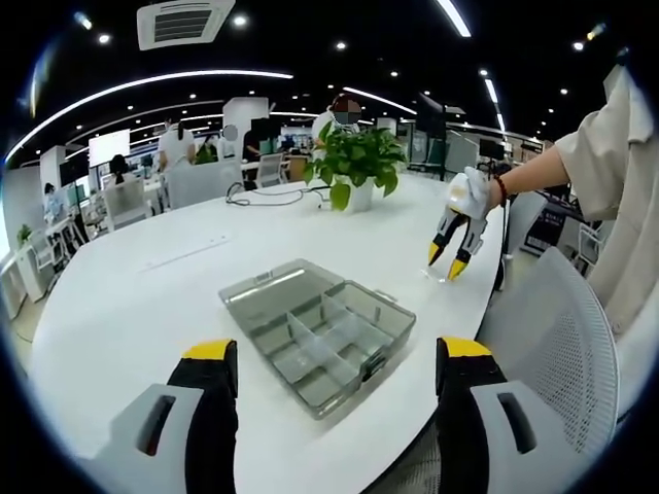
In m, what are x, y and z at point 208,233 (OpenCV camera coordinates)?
(-0.380, -0.039, 0.576)

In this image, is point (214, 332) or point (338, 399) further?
point (214, 332)

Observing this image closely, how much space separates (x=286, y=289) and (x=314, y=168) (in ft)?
1.619

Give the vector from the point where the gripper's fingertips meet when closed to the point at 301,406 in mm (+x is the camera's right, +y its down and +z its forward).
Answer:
(-38, 104, 60)

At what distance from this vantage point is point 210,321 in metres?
0.273

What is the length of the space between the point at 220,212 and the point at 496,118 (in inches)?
260.94

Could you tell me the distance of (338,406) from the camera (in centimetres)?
17.3

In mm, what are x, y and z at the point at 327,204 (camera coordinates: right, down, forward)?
(-26, -163, 836)

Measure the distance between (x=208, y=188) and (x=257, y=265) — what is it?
0.875 metres

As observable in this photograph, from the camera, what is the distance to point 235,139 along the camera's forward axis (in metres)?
4.225

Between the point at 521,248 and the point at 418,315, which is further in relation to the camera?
the point at 521,248

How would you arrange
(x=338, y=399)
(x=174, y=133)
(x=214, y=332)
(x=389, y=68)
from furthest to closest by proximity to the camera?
(x=389, y=68), (x=174, y=133), (x=214, y=332), (x=338, y=399)

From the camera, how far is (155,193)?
1.853 m

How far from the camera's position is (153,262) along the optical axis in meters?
0.409

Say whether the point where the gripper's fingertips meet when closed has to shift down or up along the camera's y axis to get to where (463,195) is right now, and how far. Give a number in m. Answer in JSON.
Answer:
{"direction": "up", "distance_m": 0.135}

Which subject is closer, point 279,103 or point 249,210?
point 249,210

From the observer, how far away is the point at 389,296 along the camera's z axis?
13.42 inches

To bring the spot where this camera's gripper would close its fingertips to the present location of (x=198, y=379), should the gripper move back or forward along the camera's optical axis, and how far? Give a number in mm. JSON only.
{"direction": "back", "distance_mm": 52}

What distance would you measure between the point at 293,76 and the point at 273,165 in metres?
2.595

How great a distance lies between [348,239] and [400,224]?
19.9 centimetres

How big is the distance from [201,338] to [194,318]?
0.047 meters

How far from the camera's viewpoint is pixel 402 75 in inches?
139.98

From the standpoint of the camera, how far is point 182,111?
3912 millimetres

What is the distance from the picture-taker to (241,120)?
436.3 centimetres

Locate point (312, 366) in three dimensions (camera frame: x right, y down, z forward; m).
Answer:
(-0.026, 0.139, 0.222)

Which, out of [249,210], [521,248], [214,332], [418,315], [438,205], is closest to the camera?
[214,332]

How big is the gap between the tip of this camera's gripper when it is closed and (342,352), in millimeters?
146
